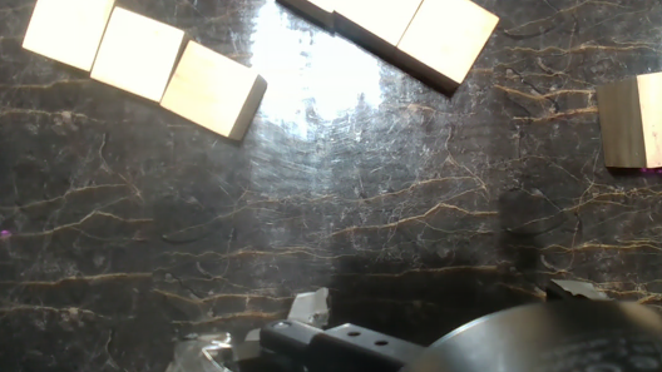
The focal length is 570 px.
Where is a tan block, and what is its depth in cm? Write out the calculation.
Location: (216, 90)
Edges: (174, 72), (255, 111)
Apparent size = √((255 − 174)² + (111 − 72)²) = 90 px
Actual size ≈ 6.3 cm
Depth = focal length × actual size ÷ apparent size = 570 × 6.3 ÷ 90 = 39.9 cm
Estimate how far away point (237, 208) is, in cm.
42.7
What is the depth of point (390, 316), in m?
0.428
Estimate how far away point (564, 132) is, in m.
0.424
